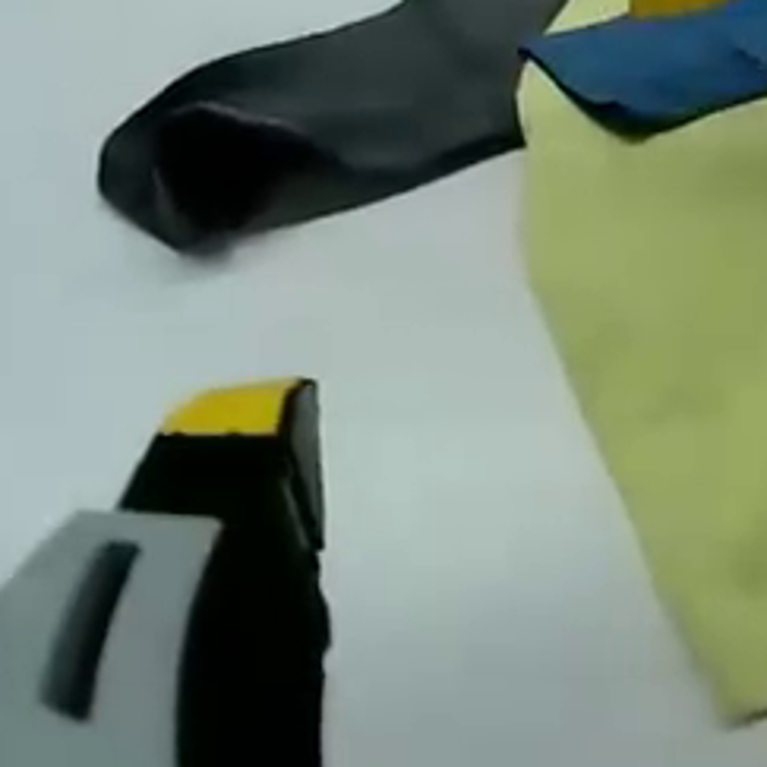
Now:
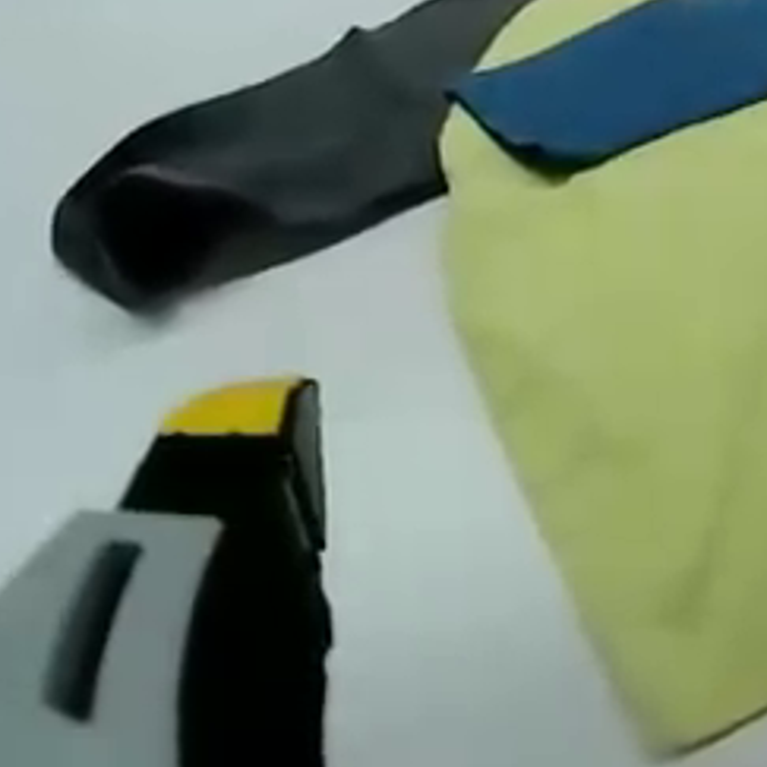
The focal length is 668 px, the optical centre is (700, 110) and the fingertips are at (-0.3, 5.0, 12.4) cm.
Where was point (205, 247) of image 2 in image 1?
[267, 189]
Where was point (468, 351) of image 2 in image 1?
[543, 306]
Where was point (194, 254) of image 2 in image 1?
[255, 194]
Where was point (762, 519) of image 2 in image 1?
out of view
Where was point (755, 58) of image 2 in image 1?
out of view
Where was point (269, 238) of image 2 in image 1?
[335, 183]
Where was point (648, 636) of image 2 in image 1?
[721, 596]
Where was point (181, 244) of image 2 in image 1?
[243, 183]
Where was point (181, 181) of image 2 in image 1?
[246, 118]
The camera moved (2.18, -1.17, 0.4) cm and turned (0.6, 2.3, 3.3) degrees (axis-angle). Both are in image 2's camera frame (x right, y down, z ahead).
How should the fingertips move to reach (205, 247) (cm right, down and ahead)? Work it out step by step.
Match in image 1: (267, 189)
Lens distortion: too large to triangulate
Depth: about 21.6 cm
Right of the camera: about -20.5 cm
Down from the camera: about 5.7 cm
From the fingertips = (right, down, depth) - fingertips = (-20.5, 5.7, 21.6) - (-0.3, 5.0, 12.4) = (-20.2, 0.7, 9.2) cm
Between the fingers? no
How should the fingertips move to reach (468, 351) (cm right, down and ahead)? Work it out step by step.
Match in image 1: (543, 306)
Lens distortion: too large to triangulate
Depth: about 21.1 cm
Right of the camera: about -8.1 cm
Down from the camera: about 8.4 cm
From the fingertips = (right, down, depth) - fingertips = (-8.1, 8.4, 21.1) - (-0.3, 5.0, 12.4) = (-7.8, 3.4, 8.7) cm
Between the fingers? no
